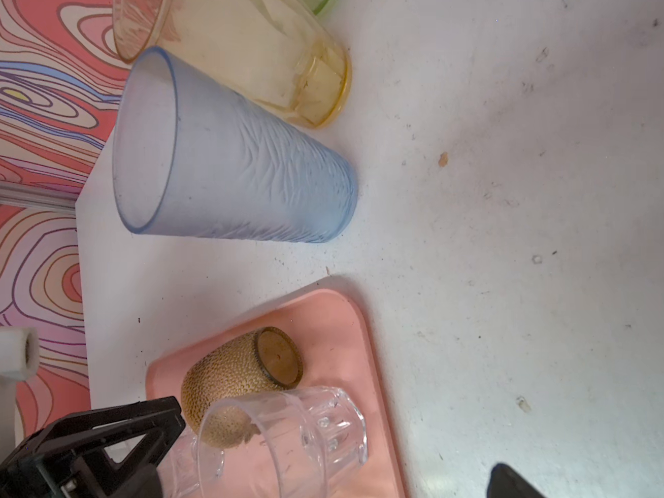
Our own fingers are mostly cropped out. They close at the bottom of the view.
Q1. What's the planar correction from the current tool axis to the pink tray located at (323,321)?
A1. right: 6mm and down: 54mm

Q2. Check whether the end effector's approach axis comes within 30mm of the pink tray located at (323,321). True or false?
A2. false

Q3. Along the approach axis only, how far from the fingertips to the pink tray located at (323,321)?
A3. 167mm

